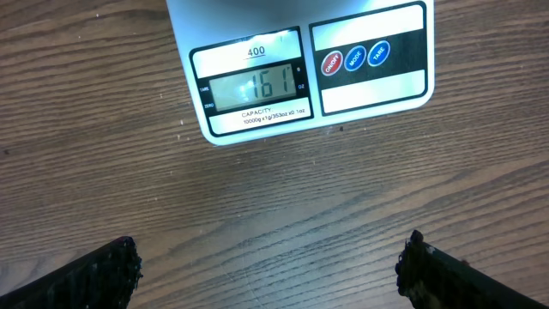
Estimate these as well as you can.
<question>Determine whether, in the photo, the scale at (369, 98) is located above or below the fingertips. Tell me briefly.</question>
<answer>In the photo, the scale at (369, 98) is above the fingertips.</answer>
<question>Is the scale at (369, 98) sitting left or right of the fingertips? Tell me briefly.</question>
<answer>Right!</answer>
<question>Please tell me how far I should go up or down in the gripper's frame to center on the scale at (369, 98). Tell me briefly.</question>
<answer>Jog 2.7 cm up.</answer>
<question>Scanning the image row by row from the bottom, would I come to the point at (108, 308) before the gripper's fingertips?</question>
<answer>Yes.</answer>
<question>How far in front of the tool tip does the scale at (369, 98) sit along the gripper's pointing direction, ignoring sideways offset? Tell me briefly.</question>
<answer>10.4 cm along the approach axis.</answer>
